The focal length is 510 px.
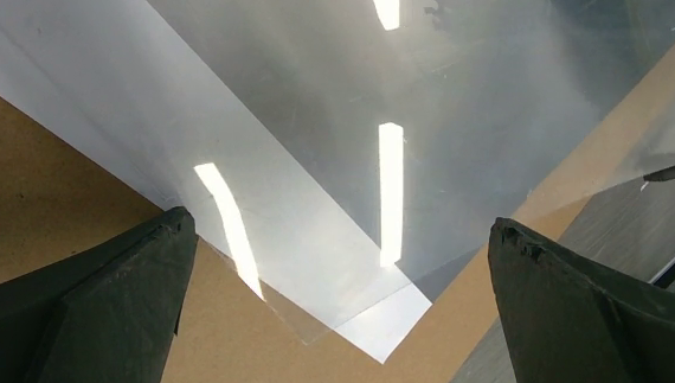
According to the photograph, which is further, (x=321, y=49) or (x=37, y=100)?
(x=321, y=49)

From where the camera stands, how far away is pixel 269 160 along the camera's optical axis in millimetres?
158

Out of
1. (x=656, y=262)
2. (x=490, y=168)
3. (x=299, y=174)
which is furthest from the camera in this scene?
(x=656, y=262)

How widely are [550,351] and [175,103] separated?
0.105m

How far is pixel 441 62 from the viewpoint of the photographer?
179 mm

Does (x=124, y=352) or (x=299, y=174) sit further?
(x=299, y=174)

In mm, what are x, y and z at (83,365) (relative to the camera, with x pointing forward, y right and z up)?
(93, -45, -31)

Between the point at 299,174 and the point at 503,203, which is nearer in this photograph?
the point at 299,174

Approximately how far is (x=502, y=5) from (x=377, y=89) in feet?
0.196

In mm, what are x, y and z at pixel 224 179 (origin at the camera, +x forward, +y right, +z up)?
(153, -33, 4)

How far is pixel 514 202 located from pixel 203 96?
0.174 metres

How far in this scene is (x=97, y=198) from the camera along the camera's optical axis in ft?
0.439

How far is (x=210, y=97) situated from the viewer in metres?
0.137

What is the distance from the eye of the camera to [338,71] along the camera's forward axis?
0.512 ft

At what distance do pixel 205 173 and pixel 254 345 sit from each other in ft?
0.260

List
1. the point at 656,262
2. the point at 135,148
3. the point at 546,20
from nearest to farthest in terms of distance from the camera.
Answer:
the point at 135,148 < the point at 546,20 < the point at 656,262

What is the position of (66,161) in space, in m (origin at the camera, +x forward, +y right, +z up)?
(0.125, -0.066, 0.007)

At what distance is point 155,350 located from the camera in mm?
128

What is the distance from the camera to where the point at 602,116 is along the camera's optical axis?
263 millimetres

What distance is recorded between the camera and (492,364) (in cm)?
34.0

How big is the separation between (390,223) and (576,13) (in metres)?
0.118

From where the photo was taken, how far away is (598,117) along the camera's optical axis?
0.261 meters
